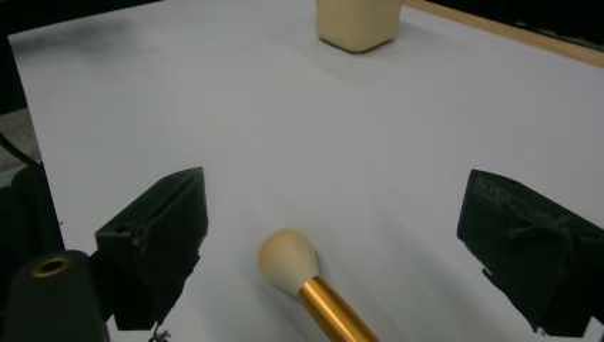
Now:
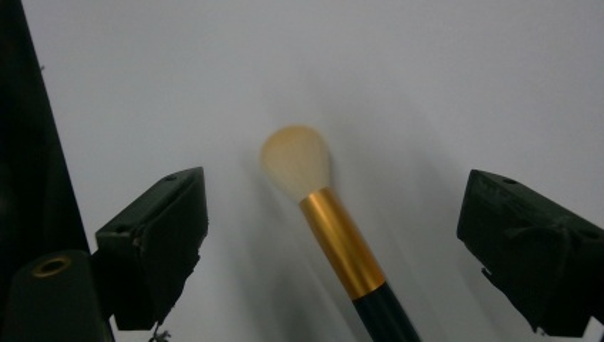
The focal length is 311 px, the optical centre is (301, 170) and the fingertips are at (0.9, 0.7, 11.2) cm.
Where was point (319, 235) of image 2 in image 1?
[319, 319]
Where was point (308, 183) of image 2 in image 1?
[302, 273]
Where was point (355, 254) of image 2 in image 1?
[354, 329]
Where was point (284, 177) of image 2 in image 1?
[280, 273]
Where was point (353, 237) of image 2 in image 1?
[349, 313]
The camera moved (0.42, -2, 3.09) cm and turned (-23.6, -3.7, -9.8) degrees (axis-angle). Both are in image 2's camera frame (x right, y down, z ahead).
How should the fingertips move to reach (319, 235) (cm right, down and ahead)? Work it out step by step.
In image 1: (319, 319)
Lens distortion: small
Without the rotation = (319, 319) rotated by (23.6, 3.7, 9.8) degrees = (324, 184)
Disparity in y = 184 - 235 = -51 px
Pixels from centre = 184 - 170 = 14 px
Depth = (focal length · move down - pixels from centre · move ahead) / disparity = (311 · (-2) - 14 · 3.09) / (-51) = (-622 - 43.26) / (-51) = -665.26 / (-51) = 13.0 cm
Right of the camera = (x - centre x) · depth / focal length = (319 - 301) · 13.0 / 311 = 0.8 cm
Down from the camera = (y - centre y) · depth / focal length = (235 - 170) · 13.0 / 311 = 2.7 cm
From the fingertips = (right, down, depth) - fingertips = (0.8, 2.7, 13.0) - (0.9, 0.7, 11.2) = (-0.1, 2.0, 1.8) cm
Would the fingertips close on that exact spot? no
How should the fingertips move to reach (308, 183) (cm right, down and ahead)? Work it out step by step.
In image 1: (302, 273)
Lens distortion: small
Without the rotation = (302, 273) rotated by (23.6, 3.7, 9.8) degrees = (316, 142)
Disparity in y = 142 - 183 = -41 px
Pixels from centre = 142 - 170 = -28 px
Depth = (focal length · move down - pixels from centre · move ahead) / disparity = (311 · (-2) - (-28) · 3.09) / (-41) = (-622 - (-86.52)) / (-41) = -535.48 / (-41) = 13.1 cm
Right of the camera = (x - centre x) · depth / focal length = (308 - 301) · 13.1 / 311 = 0.3 cm
Down from the camera = (y - centre y) · depth / focal length = (183 - 170) · 13.1 / 311 = 0.5 cm
From the fingertips = (right, down, depth) - fingertips = (0.3, 0.5, 13.1) - (0.9, 0.7, 11.2) = (-0.6, -0.2, 1.9) cm
Would the fingertips close on that exact spot? no
